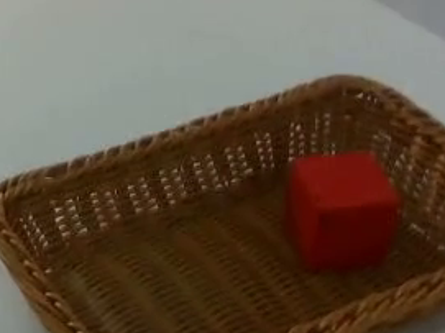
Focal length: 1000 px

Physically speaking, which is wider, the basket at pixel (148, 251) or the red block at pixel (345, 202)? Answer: the basket
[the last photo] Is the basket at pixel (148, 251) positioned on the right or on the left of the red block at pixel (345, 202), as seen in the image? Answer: left
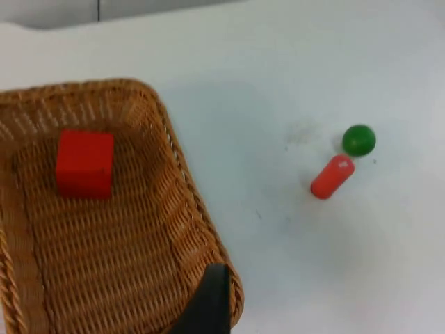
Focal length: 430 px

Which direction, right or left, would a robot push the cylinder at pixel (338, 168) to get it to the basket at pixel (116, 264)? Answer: left
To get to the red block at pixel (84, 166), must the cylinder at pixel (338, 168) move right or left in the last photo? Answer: left
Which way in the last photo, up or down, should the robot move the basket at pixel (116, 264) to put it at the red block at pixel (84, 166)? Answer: up
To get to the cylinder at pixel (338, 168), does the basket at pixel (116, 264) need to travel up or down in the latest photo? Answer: up
